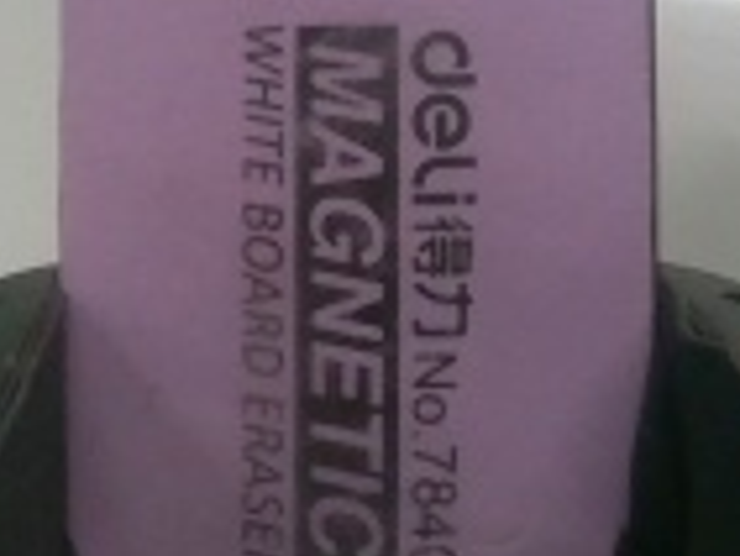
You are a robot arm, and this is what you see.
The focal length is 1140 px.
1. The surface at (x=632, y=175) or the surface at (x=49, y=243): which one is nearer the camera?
the surface at (x=632, y=175)
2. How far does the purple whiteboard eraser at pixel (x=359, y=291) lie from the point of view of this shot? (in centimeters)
8.6 cm
